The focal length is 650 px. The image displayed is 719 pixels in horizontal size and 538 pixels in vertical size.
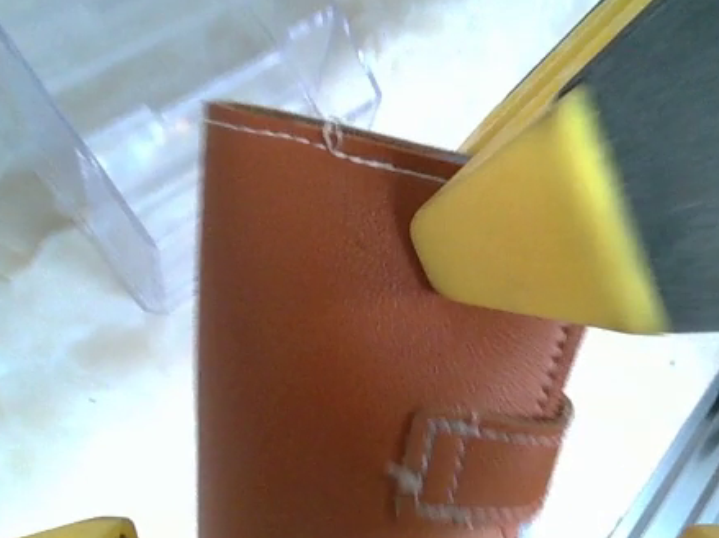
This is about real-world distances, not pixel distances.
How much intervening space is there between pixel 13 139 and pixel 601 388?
11.24 inches

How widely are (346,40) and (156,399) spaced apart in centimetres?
17.4

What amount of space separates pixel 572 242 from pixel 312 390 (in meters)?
0.048

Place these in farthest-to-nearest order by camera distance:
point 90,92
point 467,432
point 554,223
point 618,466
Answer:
point 618,466
point 90,92
point 467,432
point 554,223

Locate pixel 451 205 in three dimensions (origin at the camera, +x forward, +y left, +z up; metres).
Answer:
(0.096, -0.014, 0.009)

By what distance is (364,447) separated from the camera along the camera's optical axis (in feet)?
0.343

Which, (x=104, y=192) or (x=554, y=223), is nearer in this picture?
(x=554, y=223)

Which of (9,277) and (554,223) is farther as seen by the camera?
(9,277)

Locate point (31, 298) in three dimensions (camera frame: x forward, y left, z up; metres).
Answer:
(0.219, 0.108, -0.010)

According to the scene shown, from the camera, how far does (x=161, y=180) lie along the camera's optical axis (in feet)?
0.804

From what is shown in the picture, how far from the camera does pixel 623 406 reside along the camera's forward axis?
335mm

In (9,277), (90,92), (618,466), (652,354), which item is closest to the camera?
(9,277)

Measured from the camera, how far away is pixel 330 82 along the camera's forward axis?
28.6cm

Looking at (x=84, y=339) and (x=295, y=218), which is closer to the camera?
(x=295, y=218)

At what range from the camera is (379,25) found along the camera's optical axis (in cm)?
30.4

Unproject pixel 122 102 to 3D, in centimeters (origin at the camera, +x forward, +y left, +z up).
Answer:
(24.4, 8.6, 6.0)

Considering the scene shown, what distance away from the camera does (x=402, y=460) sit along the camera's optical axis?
104 millimetres

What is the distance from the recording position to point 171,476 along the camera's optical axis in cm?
22.7

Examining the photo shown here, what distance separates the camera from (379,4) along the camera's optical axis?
12.03 inches

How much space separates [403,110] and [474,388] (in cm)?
21.8

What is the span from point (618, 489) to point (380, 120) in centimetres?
22.5

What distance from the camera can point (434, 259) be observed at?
0.334 ft

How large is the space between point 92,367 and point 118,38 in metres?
0.120
